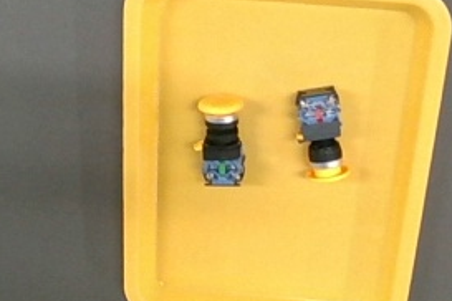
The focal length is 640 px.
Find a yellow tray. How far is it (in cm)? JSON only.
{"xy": [283, 255], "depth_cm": 61.6}
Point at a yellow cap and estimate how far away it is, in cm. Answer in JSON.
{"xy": [217, 103], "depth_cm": 55.0}
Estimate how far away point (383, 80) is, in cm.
55.2
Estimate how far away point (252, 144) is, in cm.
58.3
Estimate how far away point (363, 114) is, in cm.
56.3
